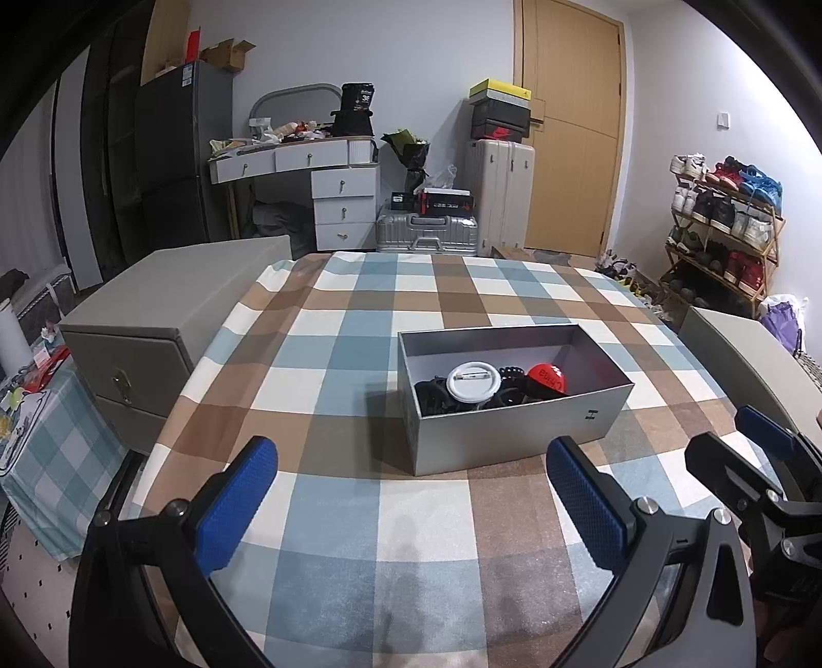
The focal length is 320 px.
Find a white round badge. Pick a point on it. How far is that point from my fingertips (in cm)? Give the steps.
Where the fingertips would meet: at (410, 433), depth ≈ 13.1 cm
White round badge: at (473, 381), depth ≈ 24.4 cm
Ahead = object depth - fingertip depth = 24.4 - 13.1 = 11.3 cm
Right of the fingertips ≈ 4.9 cm
Down from the fingertips ≈ -1.1 cm
Straight-line distance = √(ahead² + right² + down²) = √(11.3² + 4.9² + (-1.1)²) = 12.4 cm
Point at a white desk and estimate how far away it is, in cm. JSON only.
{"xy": [319, 170], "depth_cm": 138.6}
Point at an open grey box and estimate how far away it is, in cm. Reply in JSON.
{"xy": [514, 437], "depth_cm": 20.9}
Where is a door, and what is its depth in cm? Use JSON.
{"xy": [565, 129], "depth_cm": 158.9}
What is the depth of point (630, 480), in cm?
20.4
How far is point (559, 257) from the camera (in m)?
2.032
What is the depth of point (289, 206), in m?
1.729
